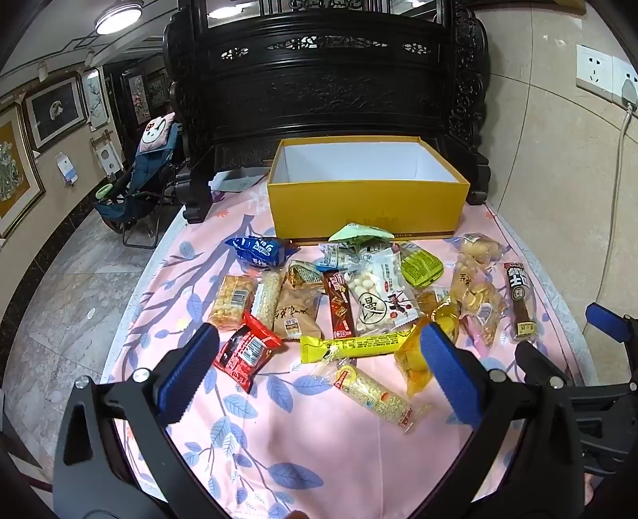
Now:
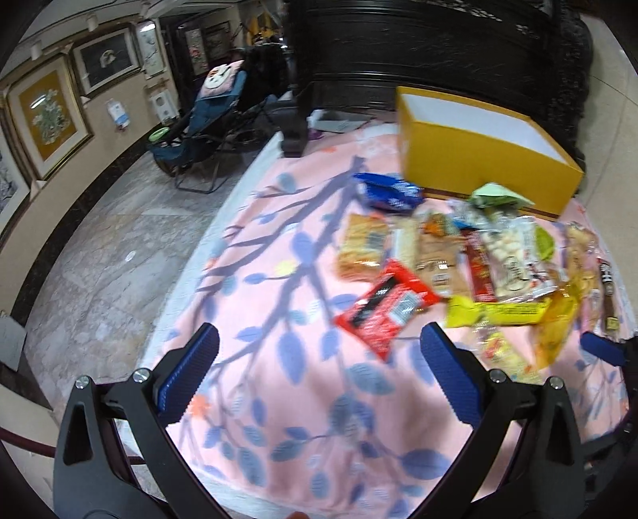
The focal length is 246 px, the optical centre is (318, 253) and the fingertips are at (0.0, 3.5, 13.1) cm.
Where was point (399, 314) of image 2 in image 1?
[248, 356]
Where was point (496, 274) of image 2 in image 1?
[357, 310]
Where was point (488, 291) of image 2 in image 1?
[345, 327]
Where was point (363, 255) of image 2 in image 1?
[228, 310]
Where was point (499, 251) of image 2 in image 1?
[358, 288]
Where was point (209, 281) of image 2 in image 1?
[131, 338]
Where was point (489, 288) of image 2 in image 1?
[345, 325]
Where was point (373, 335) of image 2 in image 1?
[235, 373]
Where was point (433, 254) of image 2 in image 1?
[287, 302]
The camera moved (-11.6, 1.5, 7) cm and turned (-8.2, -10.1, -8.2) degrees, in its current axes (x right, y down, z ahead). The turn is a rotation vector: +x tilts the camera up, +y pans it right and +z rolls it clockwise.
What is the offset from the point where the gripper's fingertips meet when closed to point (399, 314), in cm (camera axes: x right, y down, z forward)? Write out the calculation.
Match in image 1: (248, 356)
Lens distortion: too large to triangulate
Estimated depth ≈ 20.3 cm
Right of the camera ≈ 7.1 cm
Down from the camera ≈ 5.3 cm
Offset = (right, down, depth) − fingertips = (7.1, 5.3, 20.3) − (0.0, 3.5, 13.1) = (7.1, 1.8, 7.2) cm
Would closing now pinch that exact spot? no
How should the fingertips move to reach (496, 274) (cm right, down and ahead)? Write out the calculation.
Match in image 1: (357, 310)
Lens distortion: too large to triangulate
Estimated depth ≈ 23.4 cm
Right of the camera ≈ 21.1 cm
Down from the camera ≈ 2.5 cm
Offset = (right, down, depth) − fingertips = (21.1, 2.5, 23.4) − (0.0, 3.5, 13.1) = (21.1, -1.0, 10.3) cm
Would closing now pinch that exact spot? no
